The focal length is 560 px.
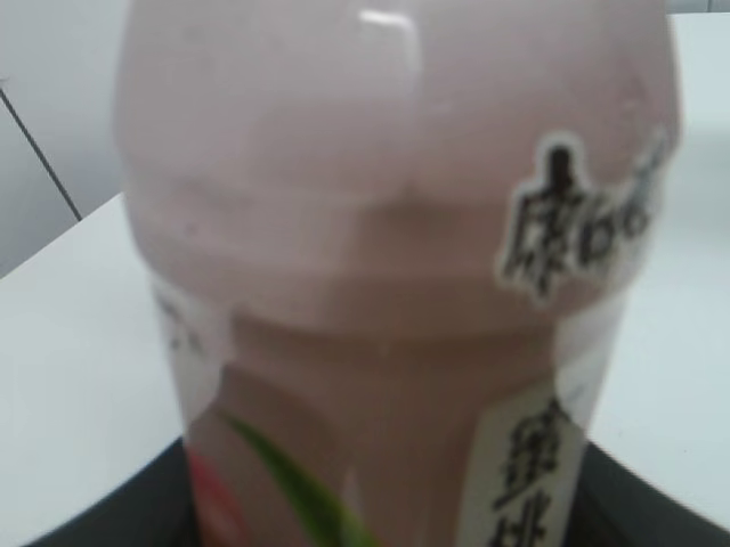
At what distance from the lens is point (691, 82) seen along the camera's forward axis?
0.386 m

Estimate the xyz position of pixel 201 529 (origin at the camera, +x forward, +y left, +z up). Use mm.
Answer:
(79, 23, -38)

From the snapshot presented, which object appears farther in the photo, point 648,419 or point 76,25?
point 76,25

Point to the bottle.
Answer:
(388, 286)

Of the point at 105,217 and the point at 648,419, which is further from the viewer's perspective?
the point at 105,217

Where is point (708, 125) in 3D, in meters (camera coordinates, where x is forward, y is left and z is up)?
(0.343, -0.208, 0.078)

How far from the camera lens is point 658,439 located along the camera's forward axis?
7.94 inches

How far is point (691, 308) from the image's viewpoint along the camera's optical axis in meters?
0.244

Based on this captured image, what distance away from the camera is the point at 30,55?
0.458 metres

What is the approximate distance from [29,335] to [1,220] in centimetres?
20.3

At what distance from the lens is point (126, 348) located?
0.288 metres

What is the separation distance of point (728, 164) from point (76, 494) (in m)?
0.356

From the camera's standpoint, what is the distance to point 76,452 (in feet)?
0.782

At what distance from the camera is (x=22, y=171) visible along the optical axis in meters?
0.468

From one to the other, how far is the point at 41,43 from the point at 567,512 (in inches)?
20.63

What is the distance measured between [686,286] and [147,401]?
24.7 cm

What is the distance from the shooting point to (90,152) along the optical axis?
0.512 m
